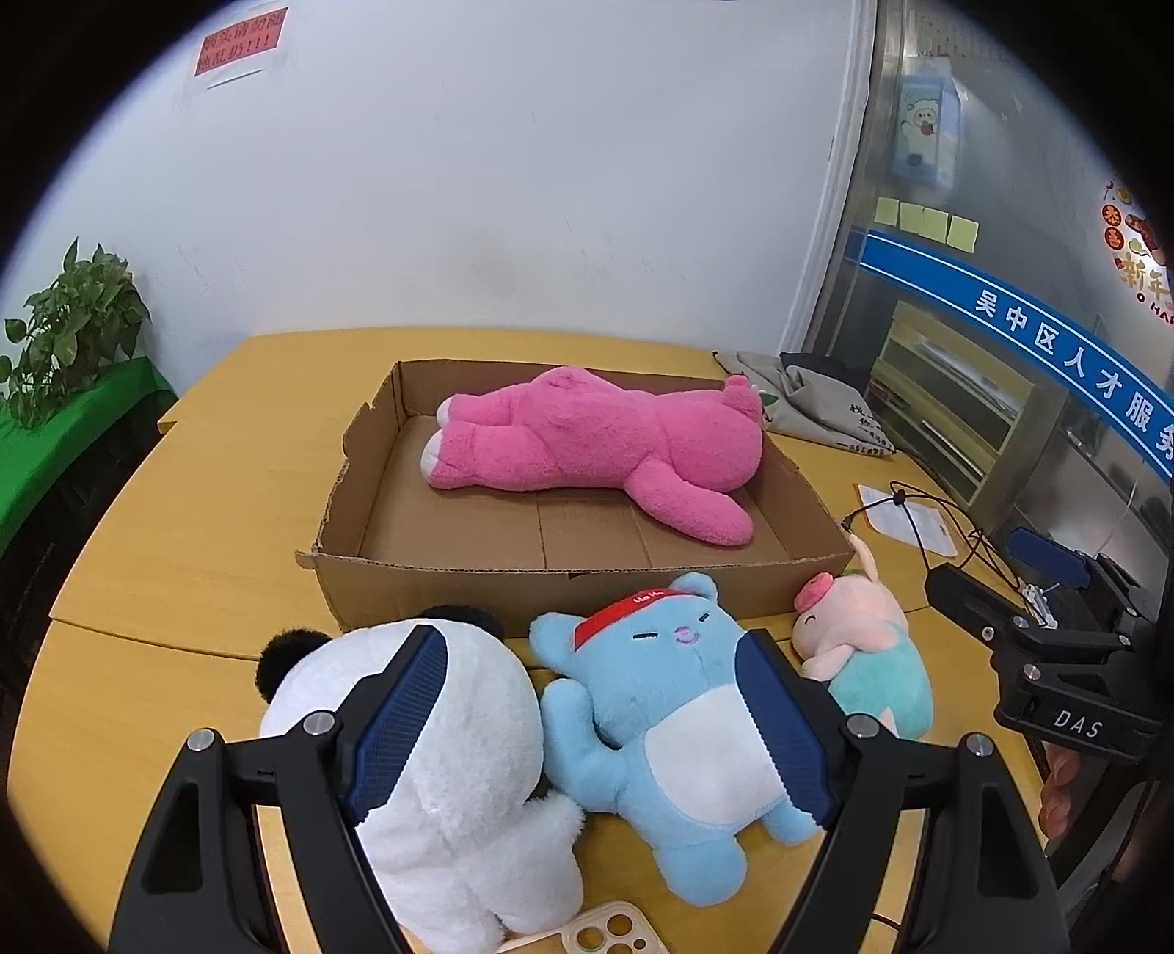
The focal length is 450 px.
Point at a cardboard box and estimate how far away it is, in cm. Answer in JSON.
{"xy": [397, 548], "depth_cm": 38.8}
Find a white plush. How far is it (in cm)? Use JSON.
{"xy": [467, 856], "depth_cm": 15.5}
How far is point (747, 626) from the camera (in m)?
0.391
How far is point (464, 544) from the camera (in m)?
0.406
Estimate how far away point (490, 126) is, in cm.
63.0
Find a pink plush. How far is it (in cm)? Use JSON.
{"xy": [679, 452], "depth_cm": 46.4}
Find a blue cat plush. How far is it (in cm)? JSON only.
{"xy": [650, 733], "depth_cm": 22.7}
